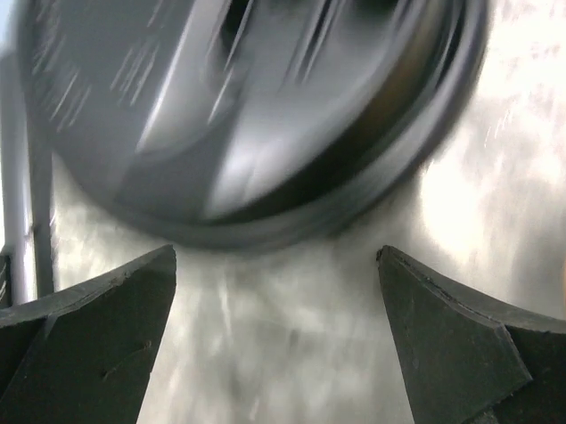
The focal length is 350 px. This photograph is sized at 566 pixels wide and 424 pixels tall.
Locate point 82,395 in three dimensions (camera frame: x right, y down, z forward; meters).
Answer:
(-0.048, 0.044, 0.084)

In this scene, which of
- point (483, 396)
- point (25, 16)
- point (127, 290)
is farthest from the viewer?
point (25, 16)

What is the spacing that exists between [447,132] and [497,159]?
2.3cm

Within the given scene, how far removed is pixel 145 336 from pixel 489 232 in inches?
5.29

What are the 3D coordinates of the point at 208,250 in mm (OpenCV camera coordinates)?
(-38, 20, 180)

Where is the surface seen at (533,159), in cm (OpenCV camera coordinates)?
(9.9, -2.1, 13.5)

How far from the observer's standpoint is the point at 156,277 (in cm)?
12.8

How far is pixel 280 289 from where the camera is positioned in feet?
0.537

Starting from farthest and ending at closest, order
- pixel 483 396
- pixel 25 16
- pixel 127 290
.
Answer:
pixel 25 16 → pixel 127 290 → pixel 483 396

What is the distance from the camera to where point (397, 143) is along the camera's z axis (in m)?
0.151

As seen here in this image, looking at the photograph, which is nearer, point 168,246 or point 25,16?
point 168,246

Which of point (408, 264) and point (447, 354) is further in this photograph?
point (408, 264)

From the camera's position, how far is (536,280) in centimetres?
12.9

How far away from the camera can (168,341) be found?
18.0 centimetres

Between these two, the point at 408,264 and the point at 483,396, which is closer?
the point at 483,396

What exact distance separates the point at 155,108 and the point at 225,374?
15.2cm

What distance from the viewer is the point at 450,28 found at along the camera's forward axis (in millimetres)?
151

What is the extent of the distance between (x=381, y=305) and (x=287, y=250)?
48 millimetres

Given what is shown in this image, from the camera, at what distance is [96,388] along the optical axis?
0.090 meters

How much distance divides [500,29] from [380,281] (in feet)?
0.393

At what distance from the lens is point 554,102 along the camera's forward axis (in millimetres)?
136

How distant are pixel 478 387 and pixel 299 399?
0.328 ft

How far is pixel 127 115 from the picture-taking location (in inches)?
8.41
